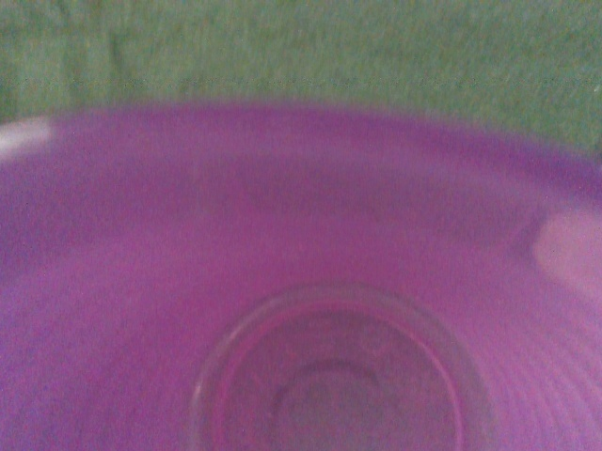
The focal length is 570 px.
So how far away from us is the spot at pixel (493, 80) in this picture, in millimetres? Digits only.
178
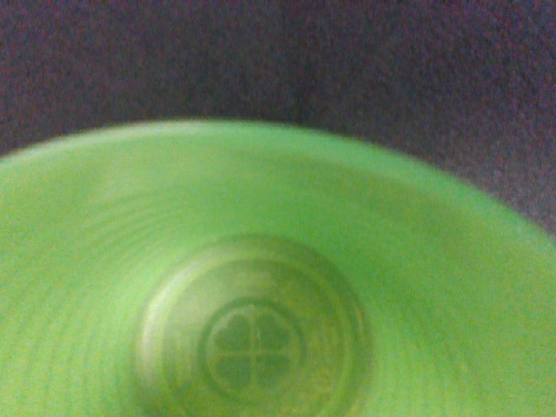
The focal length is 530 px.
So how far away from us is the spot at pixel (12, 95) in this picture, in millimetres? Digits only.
124
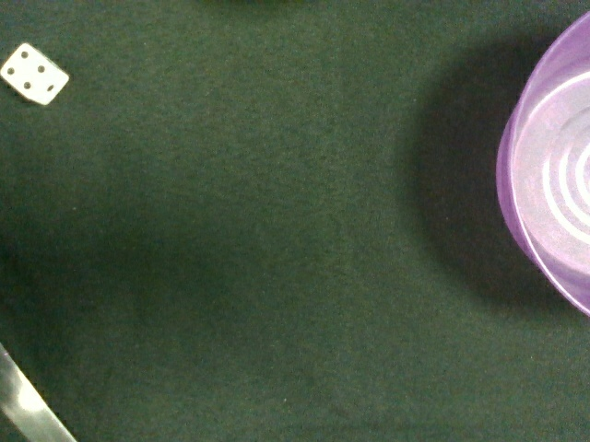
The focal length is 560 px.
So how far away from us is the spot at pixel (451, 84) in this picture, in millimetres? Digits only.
230
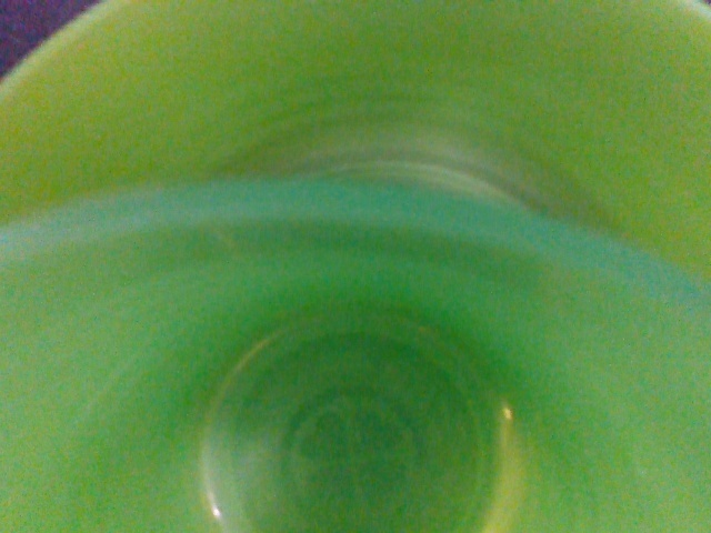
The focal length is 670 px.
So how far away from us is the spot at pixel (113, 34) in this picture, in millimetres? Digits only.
74
